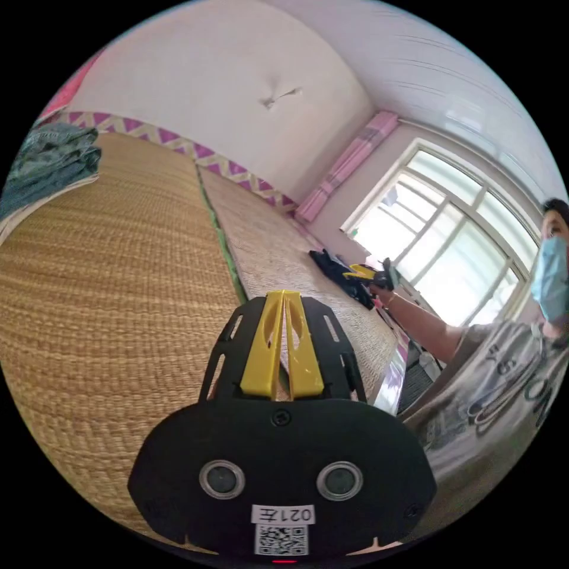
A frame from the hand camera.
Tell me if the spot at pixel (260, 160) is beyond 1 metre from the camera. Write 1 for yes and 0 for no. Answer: 1
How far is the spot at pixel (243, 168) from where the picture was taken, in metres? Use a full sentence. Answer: In this image, the depth of the spot at pixel (243, 168) is roughly 1.98 metres.
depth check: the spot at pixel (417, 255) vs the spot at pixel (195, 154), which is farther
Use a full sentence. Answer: Of the two, the spot at pixel (417, 255) and the spot at pixel (195, 154), the farther is the spot at pixel (417, 255).
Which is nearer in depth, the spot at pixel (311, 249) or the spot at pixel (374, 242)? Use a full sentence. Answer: Checking the spot at pixel (311, 249) against the spot at pixel (374, 242), the one with less depth is the spot at pixel (311, 249).
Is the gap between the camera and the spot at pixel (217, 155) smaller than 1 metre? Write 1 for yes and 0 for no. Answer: 0
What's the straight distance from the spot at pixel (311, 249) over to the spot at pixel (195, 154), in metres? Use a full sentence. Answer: The spot at pixel (195, 154) lies at a distance from the spot at pixel (311, 249) of about 1.91 metres.
